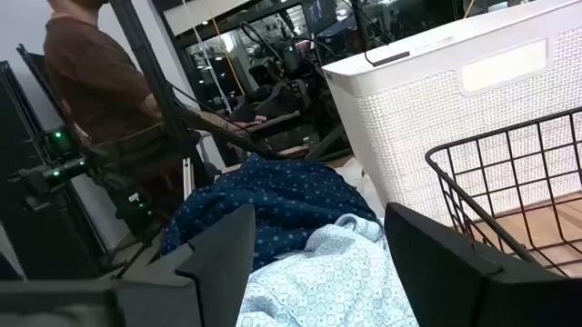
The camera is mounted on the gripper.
nearer item, the spot at pixel [351, 63] vs the spot at pixel [514, 34]: spot at pixel [514, 34]
range to the spot at pixel [197, 51] (m): 3.599
the spot at pixel [171, 298] distance from lens (m): 0.048
the spot at pixel [496, 85] compared to the spot at pixel [165, 50], nearer: spot at pixel [496, 85]
distance camera to the spot at pixel [498, 81] (m): 0.294
